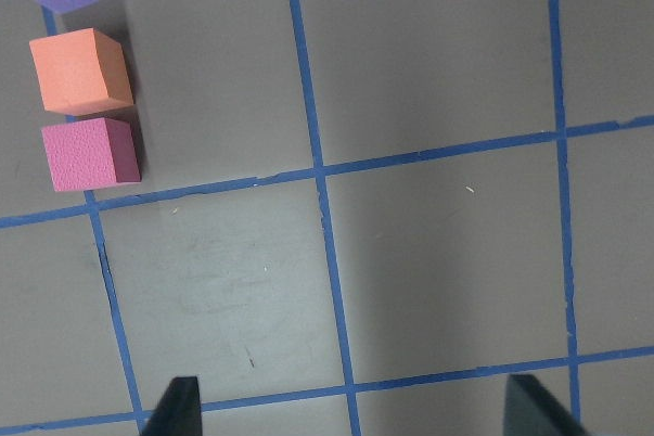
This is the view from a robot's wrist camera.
1. Need to know: does aligning with the orange block at pixel (80, 72) require a leftward move of the jaws? Answer yes or no.
Yes.
2. how far the blue tape grid from gripper fingers
371mm.
3. Determine the lateral and vertical displacement of the end effector required to align it with the pink block at pixel (90, 154) in the gripper's own frame.
223mm to the left / 69mm up.
4. Along the approach vector, what's the offset from the TCP to the orange block at pixel (80, 72)?
322mm.
5. What is the remaining forward travel for the fingers to reach the pink block at pixel (90, 154)?
317mm.
